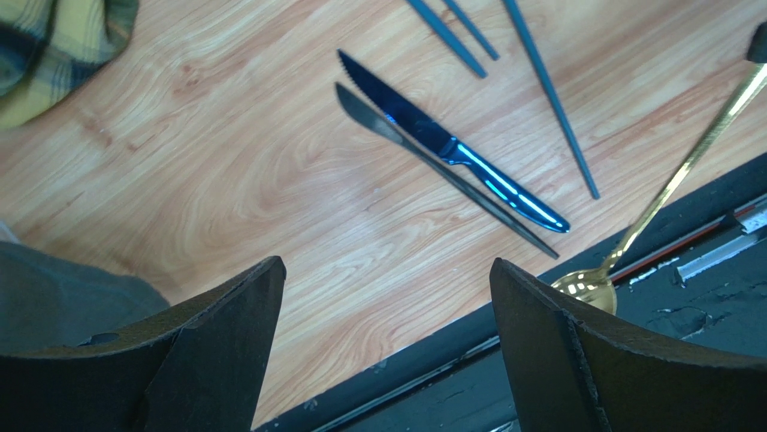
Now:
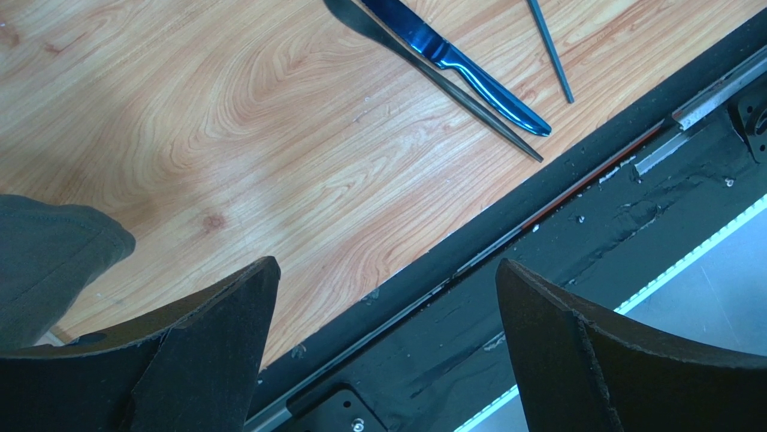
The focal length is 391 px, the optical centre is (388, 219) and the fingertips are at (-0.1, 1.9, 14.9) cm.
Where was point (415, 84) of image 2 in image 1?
[424, 177]
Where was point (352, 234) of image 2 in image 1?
[359, 311]
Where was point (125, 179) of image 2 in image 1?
[176, 248]
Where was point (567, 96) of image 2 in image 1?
[592, 191]
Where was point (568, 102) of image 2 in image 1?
[594, 197]
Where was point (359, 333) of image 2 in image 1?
[366, 397]
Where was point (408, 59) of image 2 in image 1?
[416, 154]
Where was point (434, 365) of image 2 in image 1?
out of view
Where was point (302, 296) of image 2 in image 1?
[311, 360]
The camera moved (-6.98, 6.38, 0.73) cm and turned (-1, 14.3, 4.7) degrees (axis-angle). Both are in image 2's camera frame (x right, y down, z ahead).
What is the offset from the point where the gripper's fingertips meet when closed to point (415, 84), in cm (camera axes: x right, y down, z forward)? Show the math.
Same point in image 1: (424, 177)
Lens distortion: small
Corrected for the turn = (424, 177) rotated by (1, -14.3, -4.7) degrees = (322, 171)
Parallax in x = 322 - 415 = -93 px
Pixels from centre = 322 - 388 = -66 px
Depth = (focal length * move right - pixels from centre * move ahead) / parallax = (391 * (-6.98) - (-66) * 0.73) / (-93) = (-2729.18 - (-48.18)) / (-93) = -2681 / (-93) = 28.8 cm
Right of the camera = (x - centre x) * depth / focal length = (415 - 388) * 28.8 / 391 = 2.0 cm
Down from the camera = (y - centre y) * depth / focal length = (84 - 219) * 28.8 / 391 = -9.9 cm
Offset = (right, down, depth) - fingertips = (2.0, -9.9, 28.8) - (-0.1, 1.9, 14.9) = (2.1, -11.8, 13.9) cm
Between the fingers? no
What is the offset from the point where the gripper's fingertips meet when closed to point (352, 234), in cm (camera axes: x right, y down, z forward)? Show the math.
Same point in image 1: (359, 311)
Lens distortion: small
Corrected for the turn = (359, 311) rotated by (1, -14.3, -4.7) degrees = (265, 314)
Parallax in x = 265 - 352 = -87 px
Pixels from centre = 265 - 388 = -123 px
Depth = (focal length * move right - pixels from centre * move ahead) / parallax = (391 * (-6.98) - (-123) * 0.73) / (-87) = (-2729.18 - (-89.79)) / (-87) = -2639.39 / (-87) = 30.3 cm
Right of the camera = (x - centre x) * depth / focal length = (352 - 388) * 30.3 / 391 = -2.8 cm
Down from the camera = (y - centre y) * depth / focal length = (234 - 219) * 30.3 / 391 = 1.2 cm
Offset = (right, down, depth) - fingertips = (-2.8, 1.2, 30.3) - (-0.1, 1.9, 14.9) = (-2.7, -0.7, 15.4) cm
Between the fingers? no
